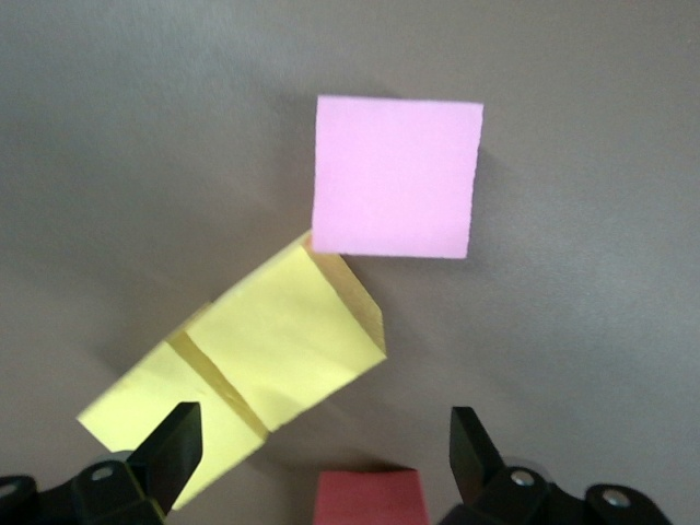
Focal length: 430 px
Query: Does the gripper have to shift right to be in line with the yellow block at (x=295, y=330), which stays put? Answer in JSON.
Result: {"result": false}
Query: Tell me: right or left, which direction moves the gripper toward the pink block at (x=395, y=159)? Answer in JSON.
Result: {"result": "right"}
Query: Should the gripper be moved down or up in the picture so that it moves away from the pink block at (x=395, y=159)? Answer in JSON.
Result: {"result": "down"}
Query: Using the pink block at (x=395, y=159) as the anchor, which vertical direction in the image is the yellow block at (x=295, y=330)? Answer up or down. Answer in JSON.
Result: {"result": "down"}
